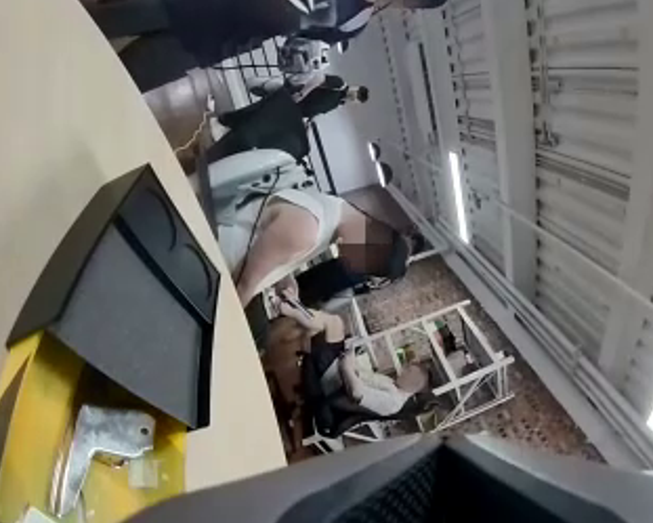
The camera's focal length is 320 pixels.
depth of the spot at <578, 64>:
1.59 m
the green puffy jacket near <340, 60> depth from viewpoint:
can't see any green puffy jacket
farther target (the spot at <349, 72>, the lid near <129, 299>):
the spot at <349, 72>
depth reading for the spot at <376, 30>:
4.43 m
